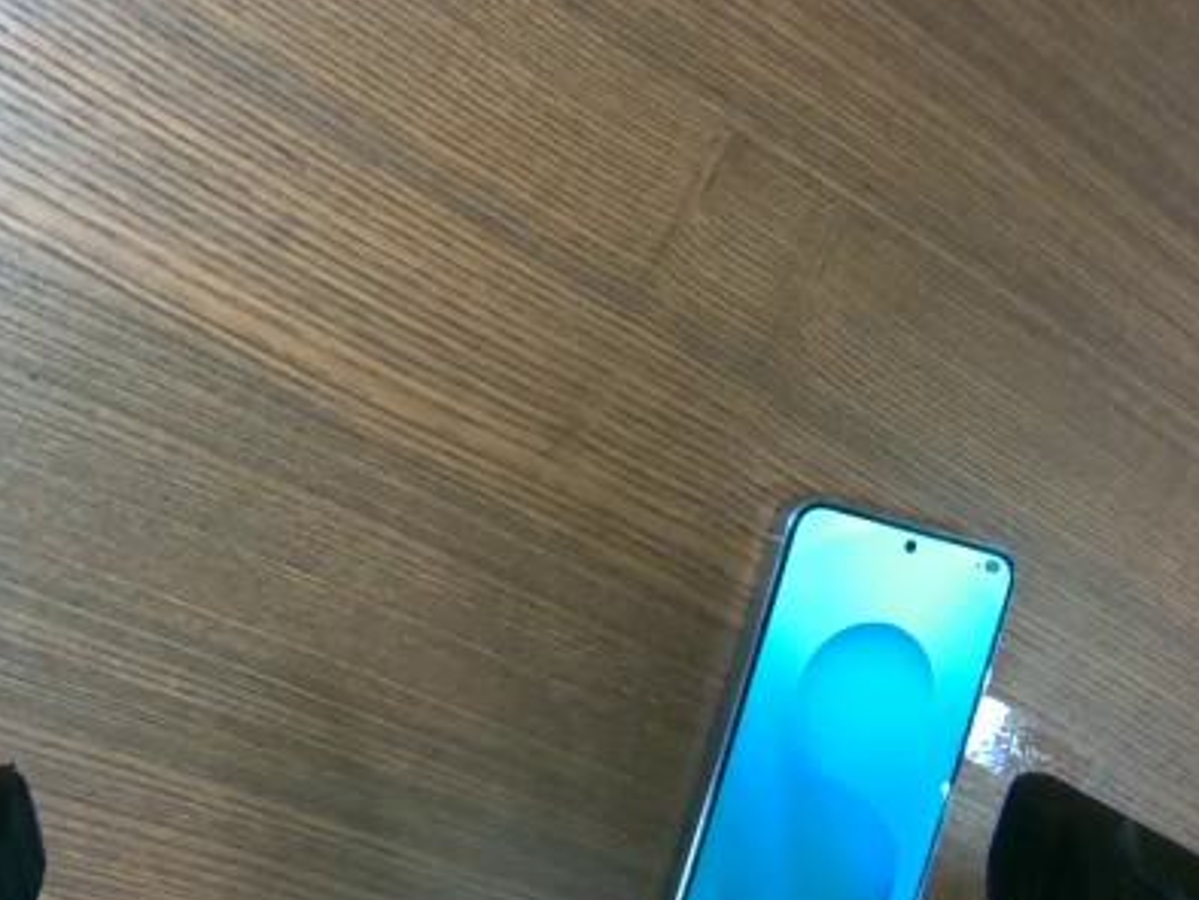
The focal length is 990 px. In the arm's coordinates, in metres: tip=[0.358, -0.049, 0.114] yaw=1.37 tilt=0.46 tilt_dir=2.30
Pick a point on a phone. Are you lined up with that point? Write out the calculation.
Phone: at (884, 603)
Spot straight below the gripper: (360, 572)
Gap right in the image ~ 0.129 m
Gap up in the image ~ -0.013 m
Image right, in the arm's axes = (cos(yaw), sin(yaw)) = (cos(1.37), sin(1.37)) = (0.199, 0.980)
Image up, in the arm's axes = (-sin(yaw), cos(yaw)) = (-0.980, 0.199)
Move = gap right * image right + gap up * image up = 0.129 * (0.199, 0.980) + (-0.013) * (-0.980, 0.199) = (0.038, 0.124) m
Target = tip + move = (0.358, -0.049) + (0.038, 0.124) = (0.396, 0.075) m
Distance to move = sqrt(0.038**2 + 0.124**2) = 0.130 m
Lined up (within 0.02 m)? 0.130 >= 0.02, so no
